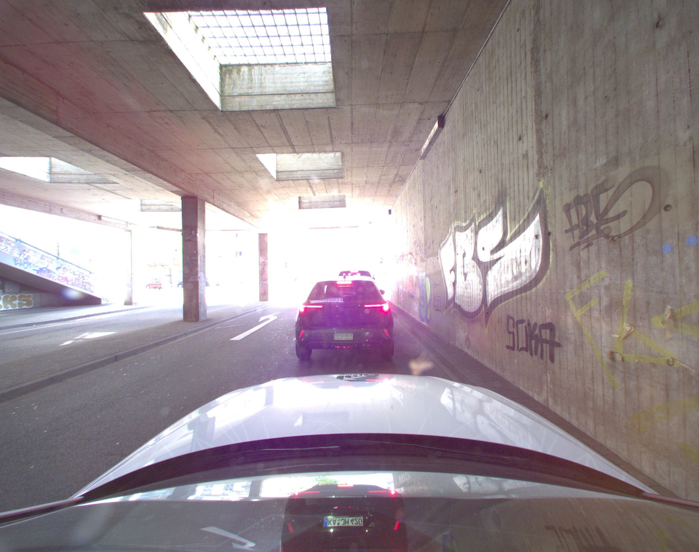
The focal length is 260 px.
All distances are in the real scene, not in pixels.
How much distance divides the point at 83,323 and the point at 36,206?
5.77 m

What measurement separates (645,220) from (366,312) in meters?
3.39

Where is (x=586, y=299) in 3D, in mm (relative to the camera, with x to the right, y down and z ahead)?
(2042, 220, 2296)

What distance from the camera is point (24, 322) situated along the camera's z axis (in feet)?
32.9

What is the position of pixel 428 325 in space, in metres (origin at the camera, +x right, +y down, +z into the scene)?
(2.03, 1.40, 7.17)

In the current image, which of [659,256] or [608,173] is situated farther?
[608,173]

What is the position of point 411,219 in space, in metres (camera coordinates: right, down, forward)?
(1.95, -1.84, 8.88)

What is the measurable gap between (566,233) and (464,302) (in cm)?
245

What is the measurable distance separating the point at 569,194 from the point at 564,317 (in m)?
1.16

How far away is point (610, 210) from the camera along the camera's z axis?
6.80 ft

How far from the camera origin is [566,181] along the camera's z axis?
248cm

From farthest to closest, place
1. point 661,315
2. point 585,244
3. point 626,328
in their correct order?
point 585,244
point 626,328
point 661,315

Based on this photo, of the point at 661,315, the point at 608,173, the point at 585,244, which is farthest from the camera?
the point at 585,244

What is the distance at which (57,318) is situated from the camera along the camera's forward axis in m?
11.0

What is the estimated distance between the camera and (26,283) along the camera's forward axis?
13230mm

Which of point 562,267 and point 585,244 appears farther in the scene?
point 562,267

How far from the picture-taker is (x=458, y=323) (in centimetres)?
513

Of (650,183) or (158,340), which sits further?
(158,340)

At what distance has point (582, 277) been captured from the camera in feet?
7.69

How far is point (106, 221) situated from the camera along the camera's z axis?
1403 cm

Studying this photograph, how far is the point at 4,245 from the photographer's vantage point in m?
11.3

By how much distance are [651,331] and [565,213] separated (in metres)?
1.20

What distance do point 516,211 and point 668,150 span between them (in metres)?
1.55
